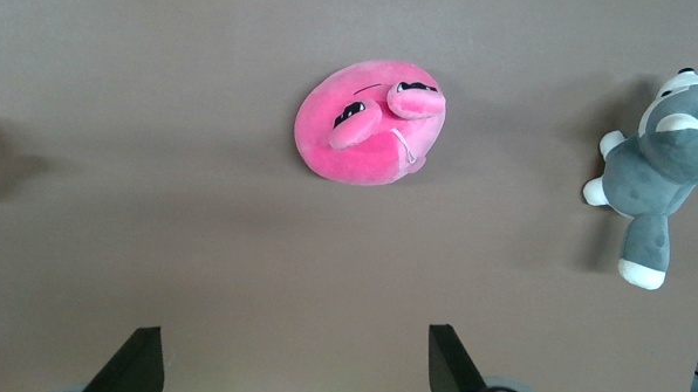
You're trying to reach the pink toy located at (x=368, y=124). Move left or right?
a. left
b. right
b

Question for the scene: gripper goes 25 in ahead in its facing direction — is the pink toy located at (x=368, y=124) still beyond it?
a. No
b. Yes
a

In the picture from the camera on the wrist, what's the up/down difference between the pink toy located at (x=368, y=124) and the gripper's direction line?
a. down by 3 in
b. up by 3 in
b

